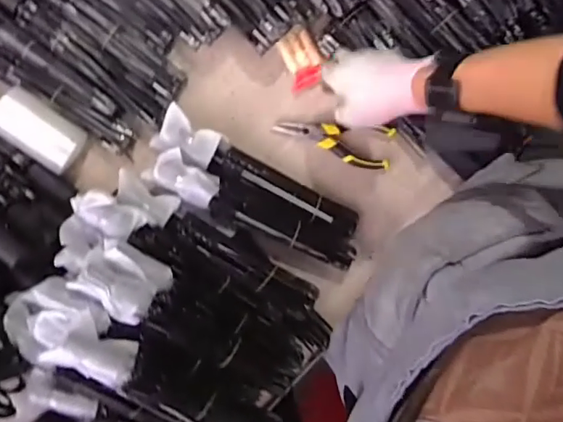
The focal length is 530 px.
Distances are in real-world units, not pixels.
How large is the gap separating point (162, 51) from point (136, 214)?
0.696 feet

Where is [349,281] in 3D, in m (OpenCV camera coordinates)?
(0.092, 0.096, 0.732)

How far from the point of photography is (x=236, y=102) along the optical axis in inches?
27.61

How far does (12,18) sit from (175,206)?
298mm

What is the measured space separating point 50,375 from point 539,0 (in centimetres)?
69.7

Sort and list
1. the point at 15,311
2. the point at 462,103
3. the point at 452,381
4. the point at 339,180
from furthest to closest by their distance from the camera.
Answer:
the point at 339,180
the point at 15,311
the point at 462,103
the point at 452,381

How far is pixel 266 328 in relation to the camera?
2.173 feet

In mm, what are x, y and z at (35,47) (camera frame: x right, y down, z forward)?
(-298, -198, 633)

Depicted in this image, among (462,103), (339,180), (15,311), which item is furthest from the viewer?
(339,180)

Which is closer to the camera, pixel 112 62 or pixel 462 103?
pixel 462 103

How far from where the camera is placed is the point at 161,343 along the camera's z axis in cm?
59.4

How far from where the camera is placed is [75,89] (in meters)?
0.65

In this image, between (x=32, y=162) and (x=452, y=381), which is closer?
(x=452, y=381)

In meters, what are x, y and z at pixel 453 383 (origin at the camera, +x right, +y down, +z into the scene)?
(0.091, 0.091, 0.287)

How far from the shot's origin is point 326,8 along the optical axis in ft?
2.12

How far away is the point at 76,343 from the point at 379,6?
518 millimetres

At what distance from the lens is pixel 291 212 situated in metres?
0.69

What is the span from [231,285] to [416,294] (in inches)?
10.82

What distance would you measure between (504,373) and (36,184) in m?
0.58

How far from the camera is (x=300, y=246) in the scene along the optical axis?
27.44 inches

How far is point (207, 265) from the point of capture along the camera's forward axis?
649mm

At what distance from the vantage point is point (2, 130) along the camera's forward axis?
0.62 metres

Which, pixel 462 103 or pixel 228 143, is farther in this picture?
pixel 228 143
